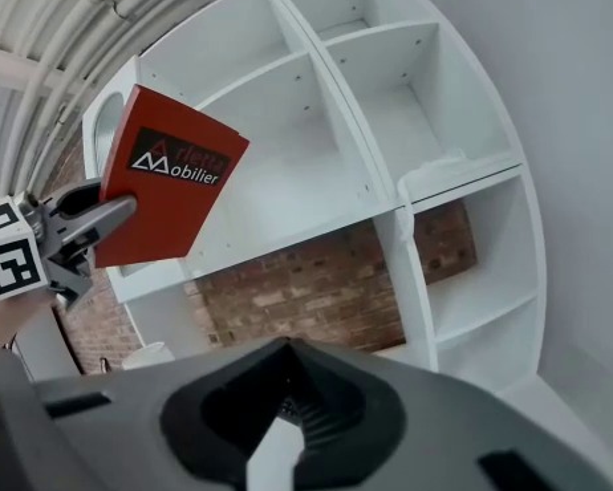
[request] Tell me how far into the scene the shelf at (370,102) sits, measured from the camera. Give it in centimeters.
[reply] 48.6 cm.
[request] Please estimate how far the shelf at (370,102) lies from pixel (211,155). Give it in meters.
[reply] 0.486 m.
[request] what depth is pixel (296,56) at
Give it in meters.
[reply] 0.283 m.
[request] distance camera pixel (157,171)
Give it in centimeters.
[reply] 19.8 cm.
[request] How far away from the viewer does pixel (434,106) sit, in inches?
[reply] 16.2 in.
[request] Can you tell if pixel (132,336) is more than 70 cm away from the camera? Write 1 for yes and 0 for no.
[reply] 1
